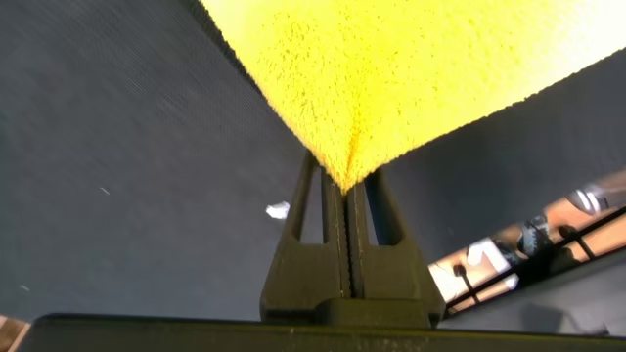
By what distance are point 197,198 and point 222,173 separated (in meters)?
0.026

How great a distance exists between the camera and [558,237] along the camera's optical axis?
24.2 centimetres

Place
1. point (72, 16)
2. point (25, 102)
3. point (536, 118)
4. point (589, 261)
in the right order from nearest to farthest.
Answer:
point (72, 16) → point (25, 102) → point (536, 118) → point (589, 261)

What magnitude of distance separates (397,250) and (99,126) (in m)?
0.160

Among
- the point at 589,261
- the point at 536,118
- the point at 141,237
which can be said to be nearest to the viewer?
the point at 536,118

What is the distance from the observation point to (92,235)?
20.8 centimetres

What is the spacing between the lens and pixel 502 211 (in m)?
0.217

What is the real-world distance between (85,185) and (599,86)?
29.3 cm

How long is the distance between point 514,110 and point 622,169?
0.102 m

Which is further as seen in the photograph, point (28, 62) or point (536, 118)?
point (536, 118)

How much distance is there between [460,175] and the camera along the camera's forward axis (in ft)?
0.643

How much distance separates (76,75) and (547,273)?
0.363 m

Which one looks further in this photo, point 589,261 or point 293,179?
point 589,261

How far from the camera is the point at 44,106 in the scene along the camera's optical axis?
6.11 inches

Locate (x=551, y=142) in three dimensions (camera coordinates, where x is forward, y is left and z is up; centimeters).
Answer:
(18.7, -14.6, 1.9)

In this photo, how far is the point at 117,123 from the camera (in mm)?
163

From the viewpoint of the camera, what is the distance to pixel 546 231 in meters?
0.236

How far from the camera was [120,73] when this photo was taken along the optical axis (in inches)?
5.85

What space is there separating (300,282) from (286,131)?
10.4 cm

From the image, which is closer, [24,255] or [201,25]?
[201,25]

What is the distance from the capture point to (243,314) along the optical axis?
26.2 centimetres

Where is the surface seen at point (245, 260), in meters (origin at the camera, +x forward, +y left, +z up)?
(0.228, 0.045, -0.062)

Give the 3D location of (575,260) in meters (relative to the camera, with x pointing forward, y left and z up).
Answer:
(0.261, -0.225, -0.072)
